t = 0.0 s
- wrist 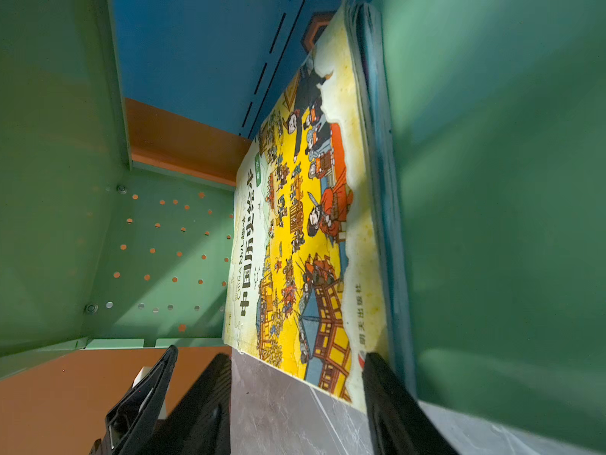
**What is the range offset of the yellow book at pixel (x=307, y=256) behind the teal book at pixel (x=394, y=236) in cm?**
4.5 cm.

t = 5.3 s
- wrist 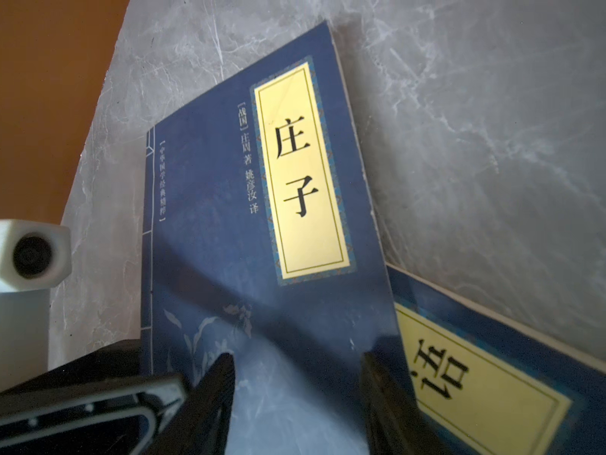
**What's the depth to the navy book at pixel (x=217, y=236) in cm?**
14.1 cm.

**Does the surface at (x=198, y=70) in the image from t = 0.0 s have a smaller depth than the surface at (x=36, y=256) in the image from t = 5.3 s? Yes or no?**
No.

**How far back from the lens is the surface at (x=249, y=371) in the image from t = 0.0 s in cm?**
58.1 cm.

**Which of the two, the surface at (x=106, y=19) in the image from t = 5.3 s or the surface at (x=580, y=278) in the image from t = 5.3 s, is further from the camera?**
The surface at (x=106, y=19) in the image from t = 5.3 s.

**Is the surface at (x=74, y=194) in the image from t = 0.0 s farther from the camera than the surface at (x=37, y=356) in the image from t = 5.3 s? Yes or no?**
Yes.

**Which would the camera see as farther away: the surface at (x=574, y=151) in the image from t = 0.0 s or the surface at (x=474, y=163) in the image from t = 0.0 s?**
The surface at (x=474, y=163) in the image from t = 0.0 s.

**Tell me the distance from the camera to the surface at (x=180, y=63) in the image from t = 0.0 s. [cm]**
24.7 cm.

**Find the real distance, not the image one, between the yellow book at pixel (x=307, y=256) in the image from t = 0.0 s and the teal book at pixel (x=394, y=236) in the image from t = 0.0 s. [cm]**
5.8 cm.

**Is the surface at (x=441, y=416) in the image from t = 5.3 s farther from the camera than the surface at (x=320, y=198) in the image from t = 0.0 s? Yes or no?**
No.

